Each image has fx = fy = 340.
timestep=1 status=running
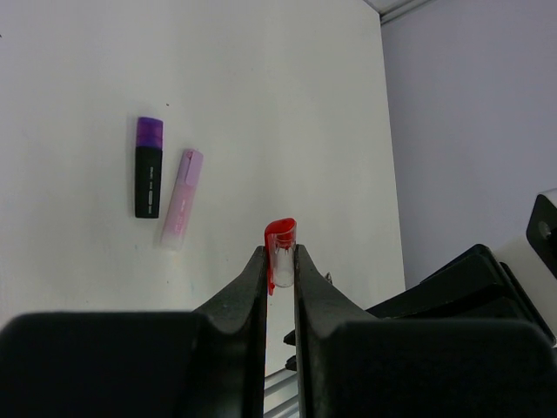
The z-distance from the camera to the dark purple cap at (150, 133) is thirty-five centimetres.
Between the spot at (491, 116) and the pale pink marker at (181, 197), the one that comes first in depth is the pale pink marker at (181, 197).
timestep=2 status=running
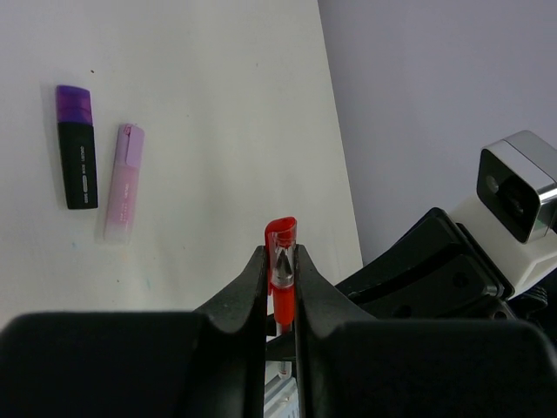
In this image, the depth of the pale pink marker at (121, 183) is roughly thirty-two centimetres.
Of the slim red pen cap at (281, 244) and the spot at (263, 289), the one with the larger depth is the slim red pen cap at (281, 244).
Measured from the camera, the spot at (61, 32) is thirty centimetres away.
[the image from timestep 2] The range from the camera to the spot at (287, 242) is fourteen centimetres.
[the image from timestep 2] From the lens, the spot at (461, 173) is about seventy-one centimetres away.
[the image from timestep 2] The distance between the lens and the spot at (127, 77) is thirty-five centimetres.
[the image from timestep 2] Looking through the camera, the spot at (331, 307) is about eight centimetres away.
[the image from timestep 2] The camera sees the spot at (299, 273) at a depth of eleven centimetres.
